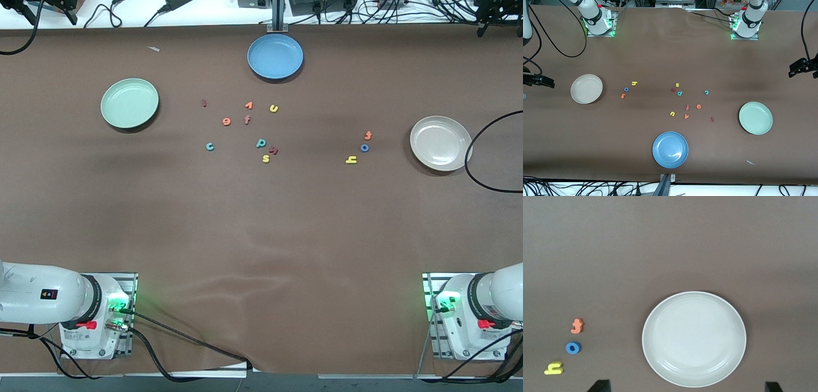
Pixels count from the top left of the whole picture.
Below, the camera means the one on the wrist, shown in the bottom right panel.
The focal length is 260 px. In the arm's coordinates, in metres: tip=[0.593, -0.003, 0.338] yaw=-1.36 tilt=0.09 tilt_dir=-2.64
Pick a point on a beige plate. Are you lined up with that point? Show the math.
Beige plate: at (693, 339)
Where the gripper would land: (695, 289)
Offset right in the image ≈ -0.006 m
Offset up in the image ≈ -0.104 m
Image right, in the arm's axes = (cos(yaw), sin(yaw)) = (cos(-1.36), sin(-1.36)) = (0.209, -0.978)
Image up, in the arm's axes = (-sin(yaw), cos(yaw)) = (0.978, 0.209)
Move = offset right × image right + offset up × image up = -0.006 × (0.209, -0.978) + (-0.104) × (0.978, 0.209) = (-0.103, -0.016) m
Target = tip + move = (0.593, -0.003) + (-0.103, -0.016) = (0.490, -0.019) m
Distance to move = √((-0.103)² + (-0.016)²) = 0.104 m
Lined up (within 0.02 m)? 0.104 ≥ 0.02, so no
